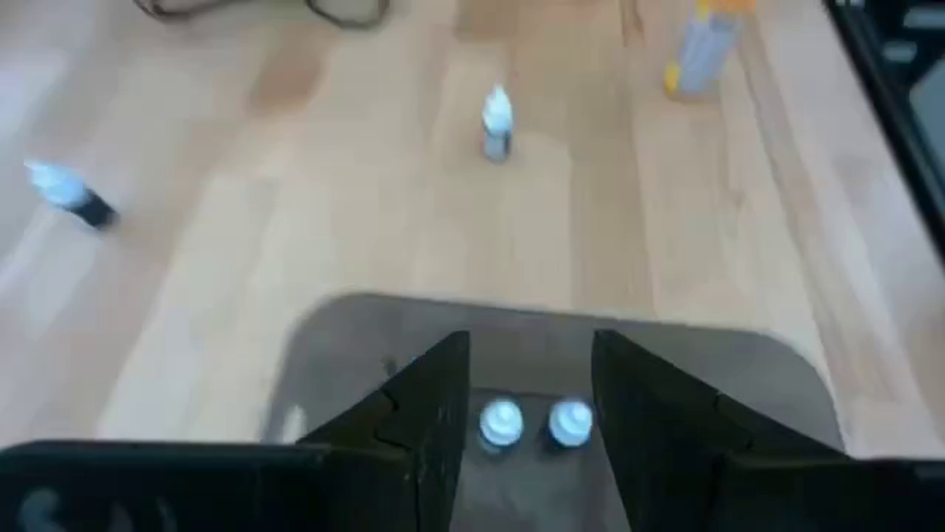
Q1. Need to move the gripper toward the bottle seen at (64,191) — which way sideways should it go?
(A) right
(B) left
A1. B

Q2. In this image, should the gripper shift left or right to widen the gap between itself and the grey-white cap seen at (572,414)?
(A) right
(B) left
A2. B

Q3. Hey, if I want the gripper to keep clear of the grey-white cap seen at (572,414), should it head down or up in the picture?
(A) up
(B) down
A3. A

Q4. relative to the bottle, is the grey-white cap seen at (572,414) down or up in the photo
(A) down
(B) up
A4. A

